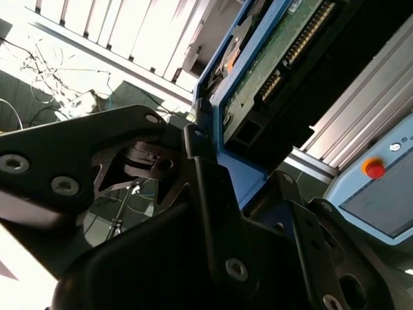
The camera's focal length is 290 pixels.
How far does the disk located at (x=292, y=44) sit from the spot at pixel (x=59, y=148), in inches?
3.5
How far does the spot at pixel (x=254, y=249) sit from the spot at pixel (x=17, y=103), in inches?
68.7
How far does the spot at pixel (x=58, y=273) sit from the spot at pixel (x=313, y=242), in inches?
2.8
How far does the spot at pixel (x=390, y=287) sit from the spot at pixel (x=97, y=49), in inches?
19.6
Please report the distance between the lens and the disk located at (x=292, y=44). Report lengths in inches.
4.3
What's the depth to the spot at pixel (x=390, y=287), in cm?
9.5
